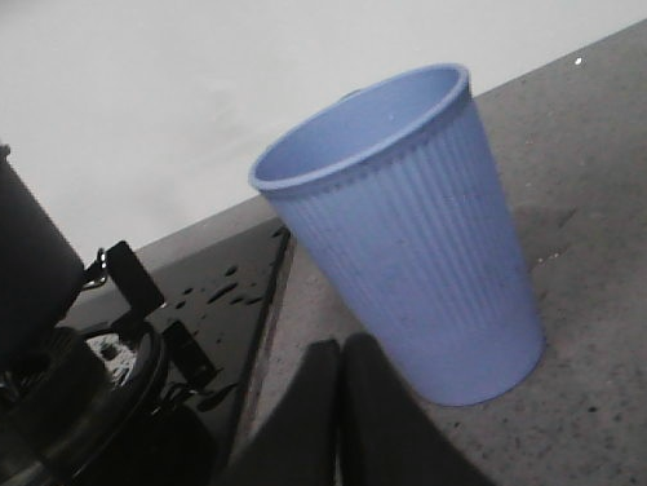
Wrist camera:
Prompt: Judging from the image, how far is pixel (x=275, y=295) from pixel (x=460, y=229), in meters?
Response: Just about 0.208 meters.

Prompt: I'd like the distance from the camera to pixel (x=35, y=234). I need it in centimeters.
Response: Close to 32.0 centimeters.

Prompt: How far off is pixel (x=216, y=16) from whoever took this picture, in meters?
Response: The camera is 0.525 meters from pixel (x=216, y=16).

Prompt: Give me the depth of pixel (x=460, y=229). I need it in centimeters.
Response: Pixel (x=460, y=229) sits about 20.2 centimeters away.

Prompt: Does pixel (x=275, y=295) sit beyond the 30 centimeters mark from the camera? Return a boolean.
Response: true

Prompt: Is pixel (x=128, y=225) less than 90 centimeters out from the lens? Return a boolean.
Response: true

